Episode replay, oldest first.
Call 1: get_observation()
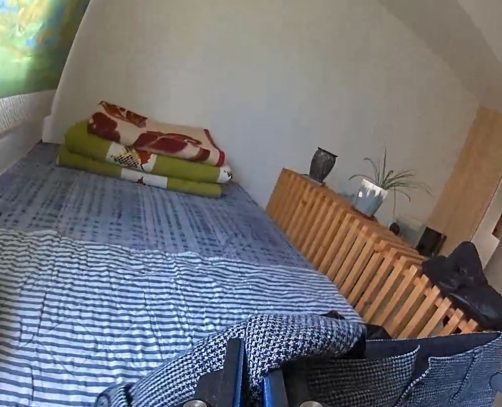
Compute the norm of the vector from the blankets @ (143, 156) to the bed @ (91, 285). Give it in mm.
About 887 mm apart.

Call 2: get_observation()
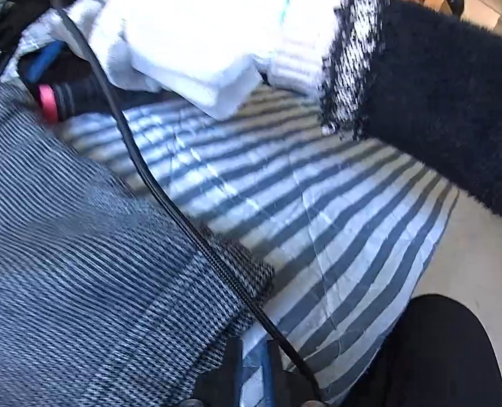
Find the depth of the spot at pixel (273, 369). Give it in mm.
92 mm from the camera.

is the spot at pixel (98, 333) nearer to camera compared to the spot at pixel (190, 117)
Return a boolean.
True

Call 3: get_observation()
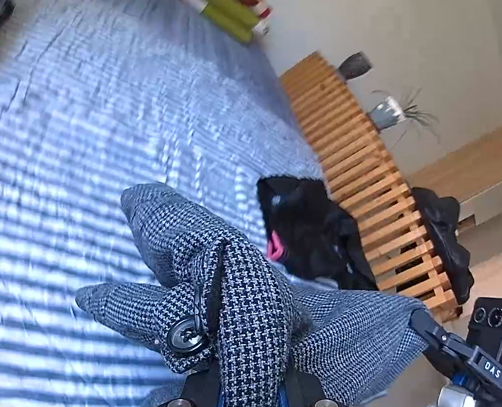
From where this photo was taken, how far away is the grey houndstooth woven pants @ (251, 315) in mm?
I'd say 93 mm.

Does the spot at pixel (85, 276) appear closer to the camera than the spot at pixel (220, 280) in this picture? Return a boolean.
False

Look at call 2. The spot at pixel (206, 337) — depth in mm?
It's roughly 127 mm from the lens.

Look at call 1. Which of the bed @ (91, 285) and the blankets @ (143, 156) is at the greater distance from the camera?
It would be the blankets.

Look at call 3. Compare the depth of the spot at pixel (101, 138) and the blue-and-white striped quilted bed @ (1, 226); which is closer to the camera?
The blue-and-white striped quilted bed @ (1, 226) sits closer.

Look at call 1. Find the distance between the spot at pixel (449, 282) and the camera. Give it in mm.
Roughly 726 mm.

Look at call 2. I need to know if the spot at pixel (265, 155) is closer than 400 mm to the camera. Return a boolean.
True

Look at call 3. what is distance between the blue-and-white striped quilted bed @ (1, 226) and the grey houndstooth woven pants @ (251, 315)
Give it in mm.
Around 283 mm, point to point.

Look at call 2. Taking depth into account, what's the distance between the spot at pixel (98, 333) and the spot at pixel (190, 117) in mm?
Roughly 218 mm in a straight line.

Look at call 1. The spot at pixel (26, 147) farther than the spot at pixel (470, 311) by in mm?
The gap is 615 mm.

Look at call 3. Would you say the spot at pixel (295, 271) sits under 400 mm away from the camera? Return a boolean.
False

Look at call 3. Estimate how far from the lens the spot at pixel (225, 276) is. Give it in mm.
Roughly 101 mm.

